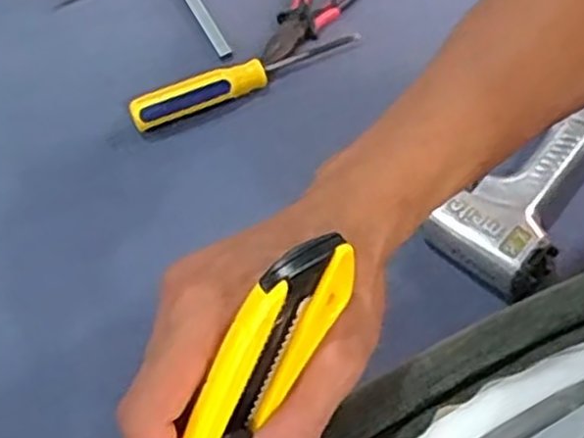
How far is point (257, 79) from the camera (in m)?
0.646
